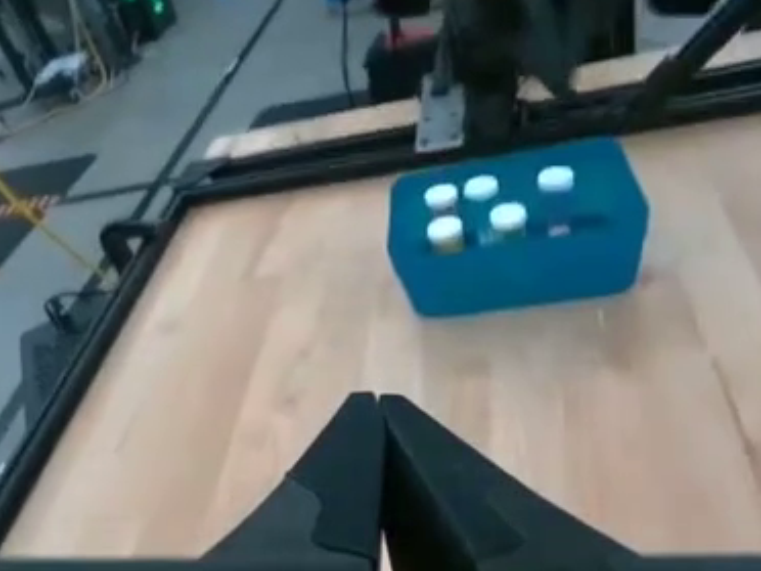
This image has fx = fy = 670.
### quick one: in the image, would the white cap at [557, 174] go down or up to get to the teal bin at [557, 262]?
down

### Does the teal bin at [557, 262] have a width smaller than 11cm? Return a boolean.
false

